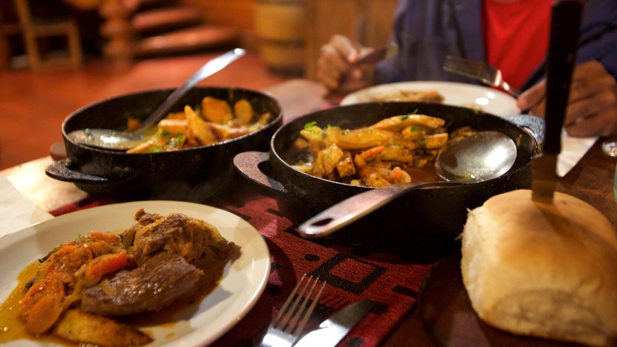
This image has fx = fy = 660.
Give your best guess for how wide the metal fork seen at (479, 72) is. Just about 2.7 cm.
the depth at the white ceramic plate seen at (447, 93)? 97.0 cm or so.
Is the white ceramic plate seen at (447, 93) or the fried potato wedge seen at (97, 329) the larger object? The white ceramic plate, I'd say.
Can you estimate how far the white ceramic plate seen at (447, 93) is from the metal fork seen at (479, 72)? approx 7.7 cm
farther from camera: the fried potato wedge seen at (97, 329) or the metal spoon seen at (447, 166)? The metal spoon sits farther back.
